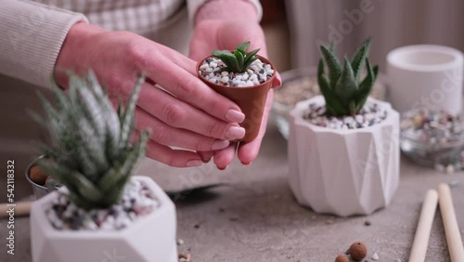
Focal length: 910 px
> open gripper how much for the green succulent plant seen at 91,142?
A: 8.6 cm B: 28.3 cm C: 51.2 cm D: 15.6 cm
A: 8.6 cm
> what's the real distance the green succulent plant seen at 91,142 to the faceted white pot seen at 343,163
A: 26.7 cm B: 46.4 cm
A: 26.7 cm
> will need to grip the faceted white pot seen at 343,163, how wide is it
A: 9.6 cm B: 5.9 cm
A: 9.6 cm
